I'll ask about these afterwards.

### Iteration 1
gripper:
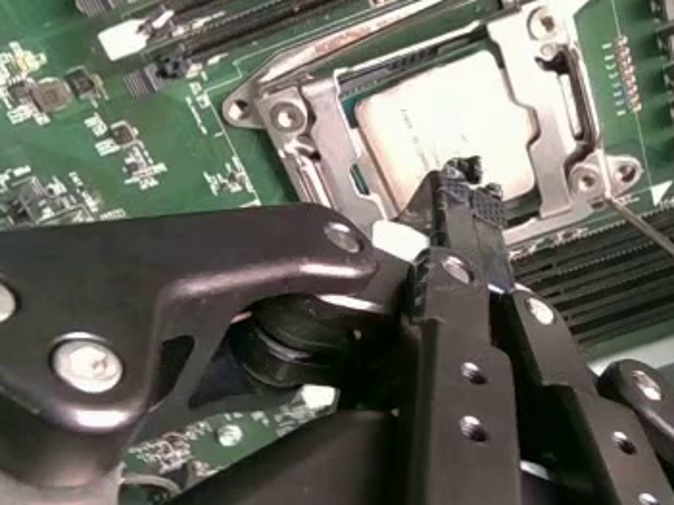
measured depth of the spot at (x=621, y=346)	24.2 cm
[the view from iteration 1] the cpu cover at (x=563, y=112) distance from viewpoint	19.5 cm

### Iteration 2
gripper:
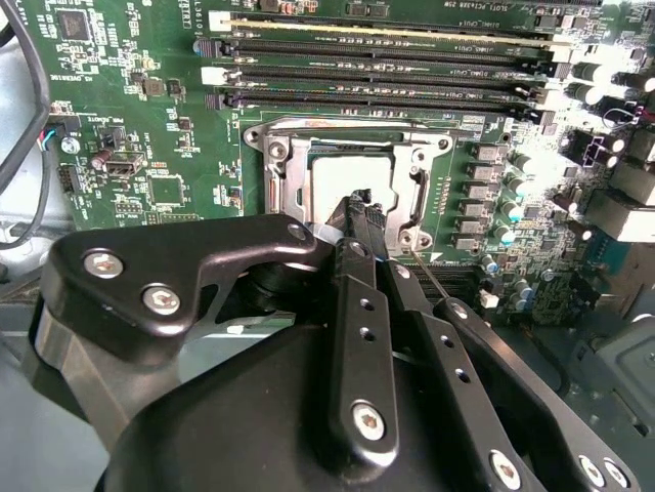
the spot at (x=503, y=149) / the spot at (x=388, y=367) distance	16.6 cm
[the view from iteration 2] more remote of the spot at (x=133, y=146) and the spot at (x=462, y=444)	the spot at (x=133, y=146)
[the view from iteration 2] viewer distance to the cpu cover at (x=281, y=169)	20.3 cm
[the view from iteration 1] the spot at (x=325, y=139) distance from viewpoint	20.1 cm
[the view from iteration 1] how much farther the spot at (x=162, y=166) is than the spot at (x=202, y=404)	10.4 cm
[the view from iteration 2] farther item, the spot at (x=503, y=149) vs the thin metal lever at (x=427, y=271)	the thin metal lever at (x=427, y=271)
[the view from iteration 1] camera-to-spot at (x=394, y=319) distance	11.5 cm
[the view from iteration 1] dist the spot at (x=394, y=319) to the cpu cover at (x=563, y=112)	10.6 cm
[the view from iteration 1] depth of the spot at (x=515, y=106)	19.5 cm
